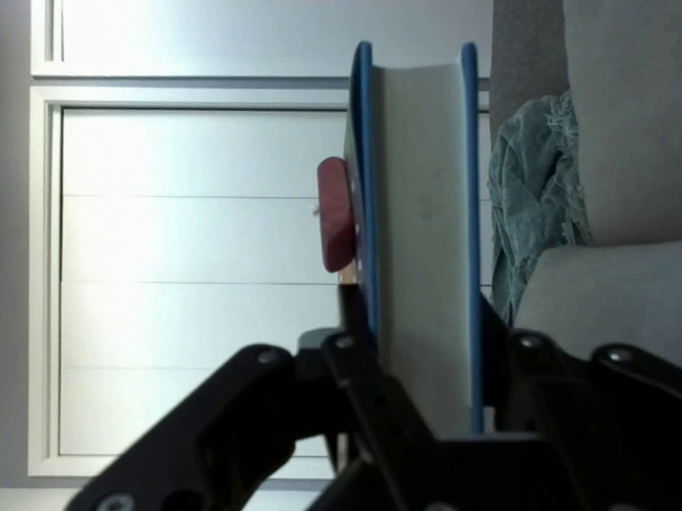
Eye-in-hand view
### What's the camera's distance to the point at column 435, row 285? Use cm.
14.0 cm

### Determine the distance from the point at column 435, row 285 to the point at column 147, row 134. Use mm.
2345 mm

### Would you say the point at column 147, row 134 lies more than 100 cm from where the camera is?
yes

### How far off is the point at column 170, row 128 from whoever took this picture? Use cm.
225.9 cm

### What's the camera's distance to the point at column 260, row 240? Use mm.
2281 mm

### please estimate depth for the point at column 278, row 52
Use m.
2.326 m

